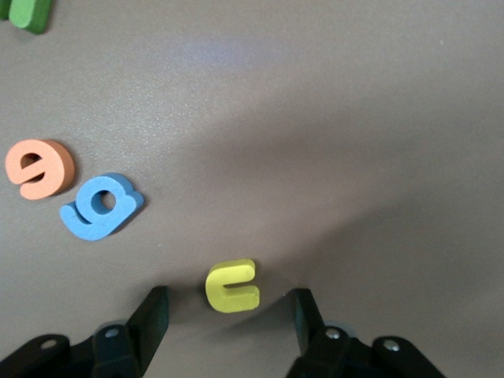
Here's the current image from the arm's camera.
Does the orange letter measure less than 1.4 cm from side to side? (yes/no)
no

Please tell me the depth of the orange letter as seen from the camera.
13.3 cm

